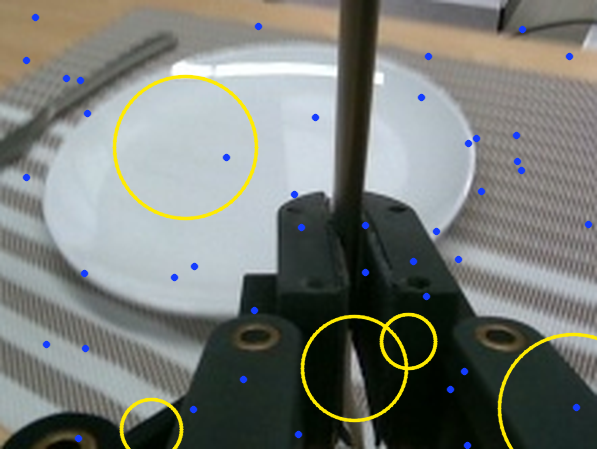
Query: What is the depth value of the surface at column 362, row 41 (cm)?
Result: Approx. 7.8 cm.
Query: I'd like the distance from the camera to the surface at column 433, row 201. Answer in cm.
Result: Approx. 24.7 cm.
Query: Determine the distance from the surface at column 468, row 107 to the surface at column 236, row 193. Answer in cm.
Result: Approx. 13.8 cm.
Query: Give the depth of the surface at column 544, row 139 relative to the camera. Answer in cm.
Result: Approx. 29.3 cm.
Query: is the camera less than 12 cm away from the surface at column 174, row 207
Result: No.
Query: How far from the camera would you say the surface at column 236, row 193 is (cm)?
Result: Approx. 27.8 cm.
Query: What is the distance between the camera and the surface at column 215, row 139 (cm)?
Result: Approx. 31.0 cm.
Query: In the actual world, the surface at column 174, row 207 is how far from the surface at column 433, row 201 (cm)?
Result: Approx. 11.8 cm.
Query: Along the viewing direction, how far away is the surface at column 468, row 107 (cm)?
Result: Approx. 32.0 cm.
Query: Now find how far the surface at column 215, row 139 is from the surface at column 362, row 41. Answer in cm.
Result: Approx. 23.9 cm.
